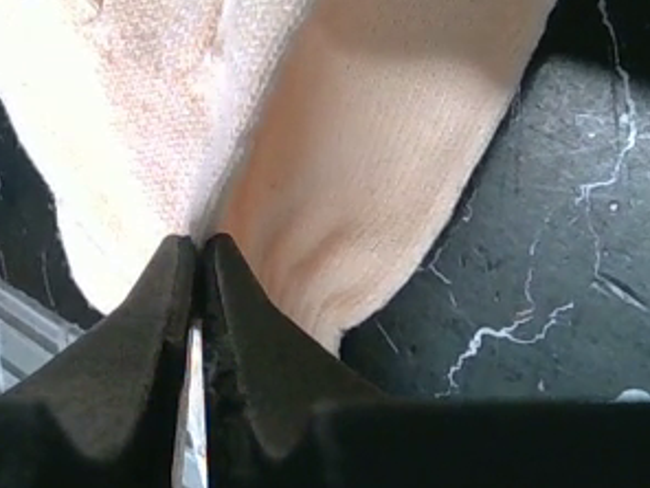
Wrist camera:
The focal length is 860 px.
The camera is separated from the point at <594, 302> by 188 mm.
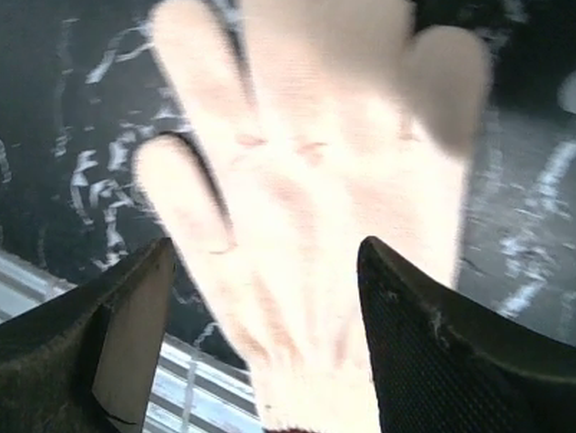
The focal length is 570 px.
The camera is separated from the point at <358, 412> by 253 mm.
